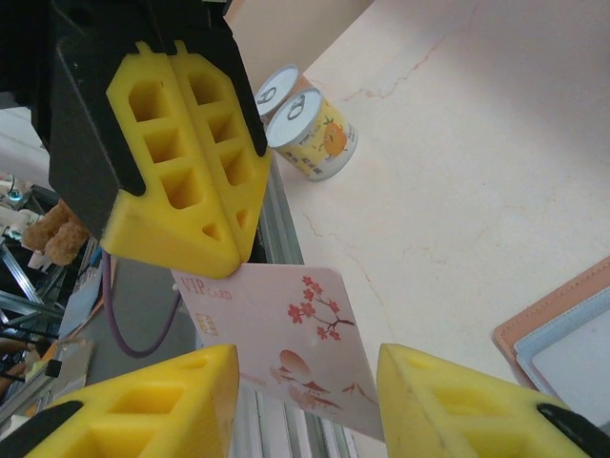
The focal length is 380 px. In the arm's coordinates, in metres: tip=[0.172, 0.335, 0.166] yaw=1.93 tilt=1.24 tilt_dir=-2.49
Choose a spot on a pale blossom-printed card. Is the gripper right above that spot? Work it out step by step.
Pale blossom-printed card: pixel (286, 324)
Spot straight below the gripper: (333, 373)
Error right in the image: about -0.009 m
Error up in the image: about 0.013 m
Image right, in the arm's axes = (cos(yaw), sin(yaw)) = (cos(1.93), sin(1.93)) = (-0.352, 0.936)
Image up, in the arm's axes = (-sin(yaw), cos(yaw)) = (-0.936, -0.352)
Move = error right * image right + error up * image up = -0.009 * (-0.352, 0.936) + 0.013 * (-0.936, -0.352) = (-0.009, -0.013) m
Goal = tip + move = (0.172, 0.335) + (-0.009, -0.013) = (0.163, 0.322) m
Distance to move = sqrt((-0.009)^2 + (-0.013)^2) = 0.016 m
Lined up (within 0.02 m)? 0.016 < 0.02, so yes
